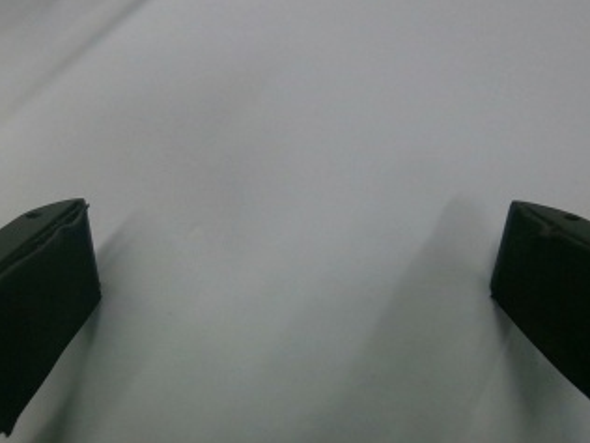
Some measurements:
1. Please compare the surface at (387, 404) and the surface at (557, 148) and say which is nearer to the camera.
The surface at (387, 404).
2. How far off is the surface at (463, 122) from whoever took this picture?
119 mm.
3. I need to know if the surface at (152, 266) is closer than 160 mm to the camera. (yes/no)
Yes.
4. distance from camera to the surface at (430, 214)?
107 mm.
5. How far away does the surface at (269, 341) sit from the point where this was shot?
92 mm.
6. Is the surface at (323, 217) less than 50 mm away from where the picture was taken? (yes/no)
No.
